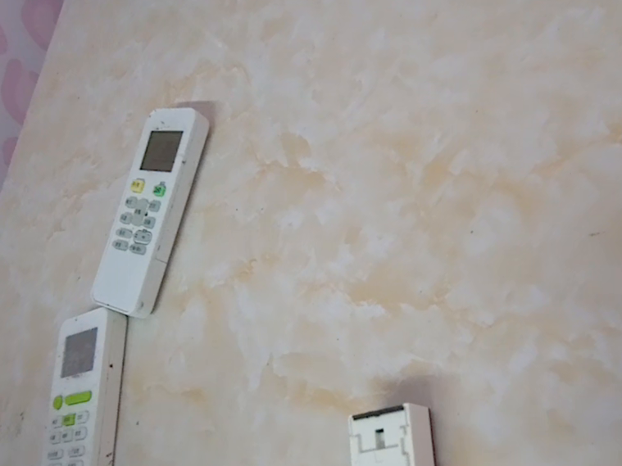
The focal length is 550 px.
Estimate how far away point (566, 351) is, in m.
0.210
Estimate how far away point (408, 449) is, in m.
0.215
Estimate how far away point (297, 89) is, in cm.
32.9
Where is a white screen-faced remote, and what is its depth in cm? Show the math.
Position in the image: (148, 209)
Endpoints: (117, 309), (179, 108)
Apparent size = sqrt((179 - 117)^2 + (309 - 108)^2) = 210 px
Real size: about 12.9 cm
Depth = focal length * real size / apparent size = 550 * 12.9 / 210 = 33.8 cm
